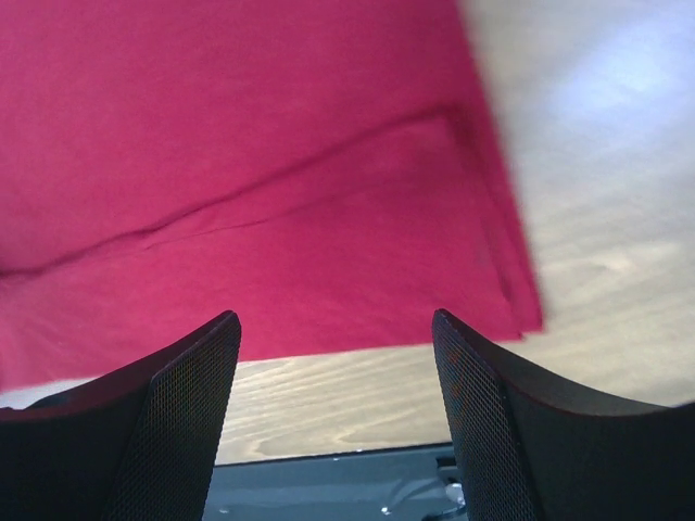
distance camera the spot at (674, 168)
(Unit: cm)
Around 17.1 centimetres.
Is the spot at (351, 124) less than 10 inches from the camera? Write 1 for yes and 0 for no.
1
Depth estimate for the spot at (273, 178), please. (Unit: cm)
The spot at (273, 178) sits about 22.6 centimetres away.
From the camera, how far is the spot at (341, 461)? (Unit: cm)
The spot at (341, 461) sits about 38.5 centimetres away.
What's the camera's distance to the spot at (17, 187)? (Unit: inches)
It's roughly 11.4 inches from the lens.
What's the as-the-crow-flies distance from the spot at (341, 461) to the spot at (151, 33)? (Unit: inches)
I get 13.9 inches.
